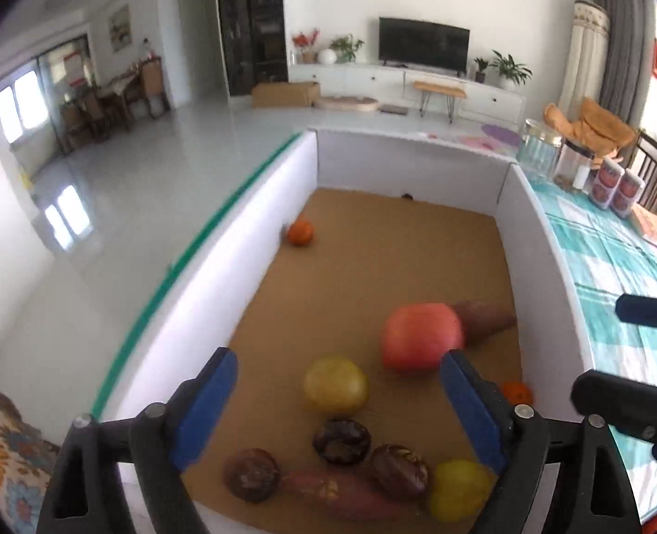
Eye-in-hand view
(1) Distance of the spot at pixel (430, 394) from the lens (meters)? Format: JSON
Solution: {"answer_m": 0.217}
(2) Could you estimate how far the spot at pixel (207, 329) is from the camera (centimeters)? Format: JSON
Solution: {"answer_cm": 22.1}
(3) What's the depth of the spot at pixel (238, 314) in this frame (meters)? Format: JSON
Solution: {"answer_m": 0.269}
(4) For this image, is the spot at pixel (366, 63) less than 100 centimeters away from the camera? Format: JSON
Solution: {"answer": false}
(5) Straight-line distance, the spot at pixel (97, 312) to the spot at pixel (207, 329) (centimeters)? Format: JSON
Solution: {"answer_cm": 130.8}
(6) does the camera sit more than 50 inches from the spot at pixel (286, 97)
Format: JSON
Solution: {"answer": true}
